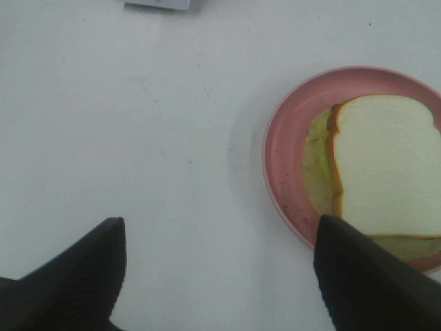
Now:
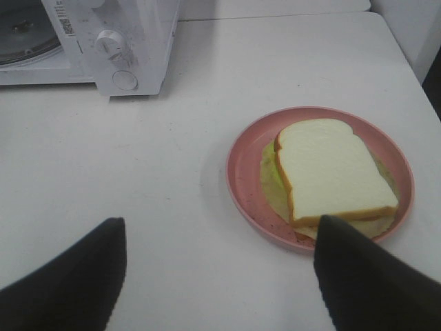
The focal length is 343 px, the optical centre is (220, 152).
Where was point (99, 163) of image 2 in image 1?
[109, 98]
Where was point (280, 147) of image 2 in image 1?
[338, 131]
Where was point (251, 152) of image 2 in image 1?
[295, 118]
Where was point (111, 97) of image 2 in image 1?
[126, 4]
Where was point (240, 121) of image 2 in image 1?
[287, 67]
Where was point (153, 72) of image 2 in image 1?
out of view
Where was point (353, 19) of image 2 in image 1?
out of view
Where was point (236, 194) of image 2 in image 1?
[269, 173]
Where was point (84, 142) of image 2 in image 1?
[91, 64]
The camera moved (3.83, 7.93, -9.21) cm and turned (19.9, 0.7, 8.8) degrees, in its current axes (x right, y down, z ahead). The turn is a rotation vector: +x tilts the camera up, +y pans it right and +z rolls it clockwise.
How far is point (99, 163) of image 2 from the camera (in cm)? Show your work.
Same point in image 1: (109, 98)
Lens distortion: small
With the camera's turn undone = (109, 98) rotated by (-19.9, -0.7, -8.8) degrees = (105, 236)
Disparity in y = 236 - 163 = 73 px
Pixels from centre = 236 - 152 = 84 px
Depth = (focal length * move down - pixels from centre * move ahead) / disparity = (343 * 7.93 - 84 * (-9.21)) / 73 = (2719.99 - (-773.64)) / 73 = 3493.63 / 73 = 47.9 cm
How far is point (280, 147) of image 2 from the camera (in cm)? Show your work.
Same point in image 1: (338, 131)
Lens distortion: small
With the camera's turn undone = (338, 131) rotated by (-19.9, -0.7, -8.8) degrees = (342, 234)
Disparity in y = 234 - 147 = 87 px
Pixels from centre = 234 - 152 = 82 px
Depth = (focal length * move down - pixels from centre * move ahead) / disparity = (343 * 7.93 - 82 * (-9.21)) / 87 = (2719.99 - (-755.22)) / 87 = 3475.21 / 87 = 39.9 cm
